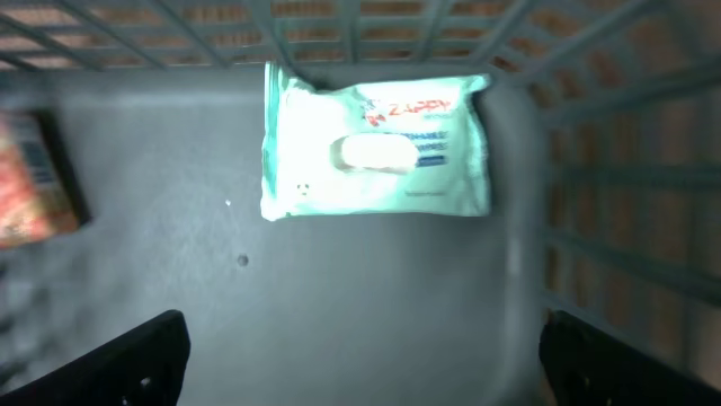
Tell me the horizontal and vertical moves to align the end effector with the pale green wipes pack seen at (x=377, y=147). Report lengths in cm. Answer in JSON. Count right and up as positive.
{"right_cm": 0.8, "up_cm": 1.4}
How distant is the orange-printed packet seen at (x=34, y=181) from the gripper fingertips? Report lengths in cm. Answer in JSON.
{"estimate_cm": 21.8}
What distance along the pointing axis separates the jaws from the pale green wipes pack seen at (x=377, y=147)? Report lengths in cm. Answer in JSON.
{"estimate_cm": 11.3}
